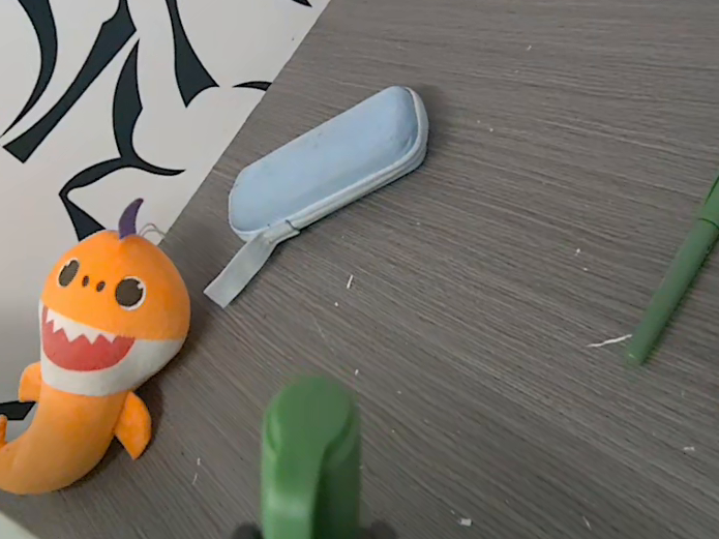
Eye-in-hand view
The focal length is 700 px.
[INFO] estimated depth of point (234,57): 73.5 cm
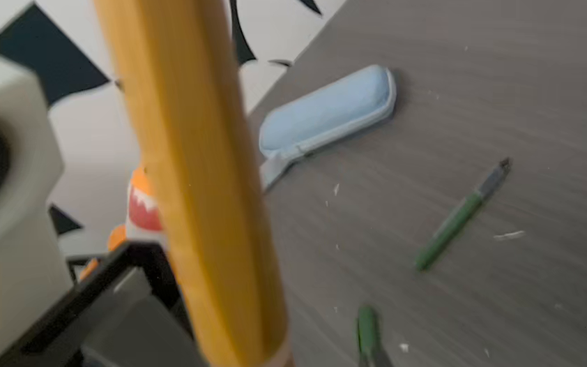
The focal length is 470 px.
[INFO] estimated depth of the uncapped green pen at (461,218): 41.0 cm
